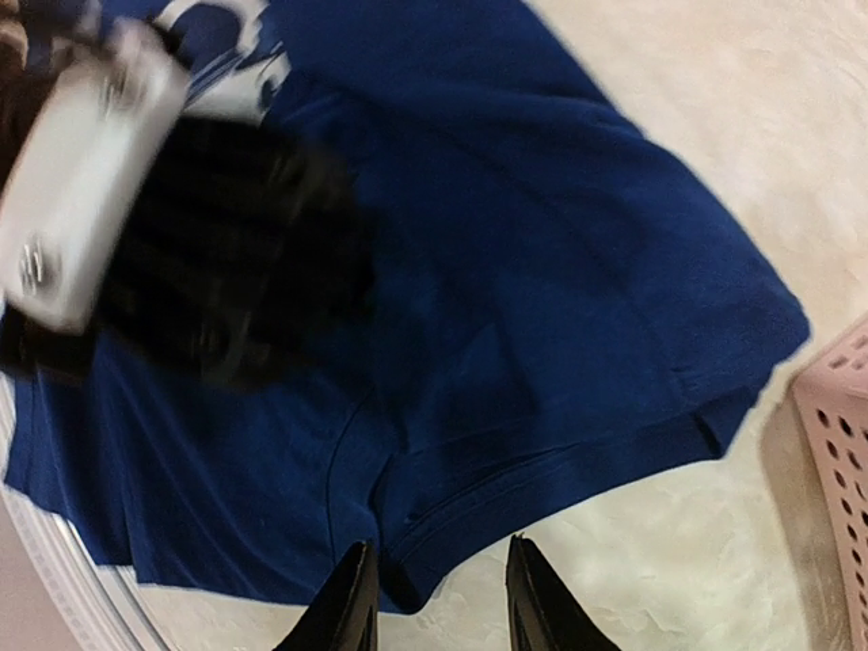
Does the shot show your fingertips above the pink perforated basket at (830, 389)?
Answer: no
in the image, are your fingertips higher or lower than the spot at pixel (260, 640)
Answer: higher
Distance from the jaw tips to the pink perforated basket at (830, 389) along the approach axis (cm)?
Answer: 4
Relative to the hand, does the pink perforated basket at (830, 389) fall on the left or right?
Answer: right
